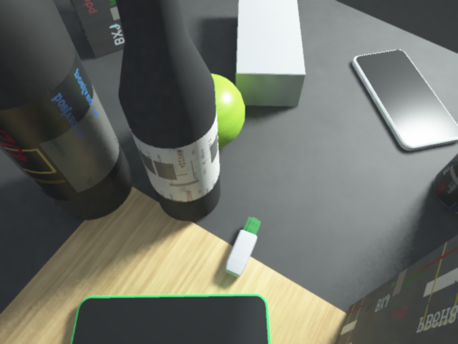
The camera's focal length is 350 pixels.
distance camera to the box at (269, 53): 14.6 inches.
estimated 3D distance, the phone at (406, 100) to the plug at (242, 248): 10.0 inches.
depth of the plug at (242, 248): 11.6 inches.
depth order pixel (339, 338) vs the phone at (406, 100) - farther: The phone at (406, 100).
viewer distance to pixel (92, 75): 16.6 inches.
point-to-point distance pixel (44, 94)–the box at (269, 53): 9.5 inches.
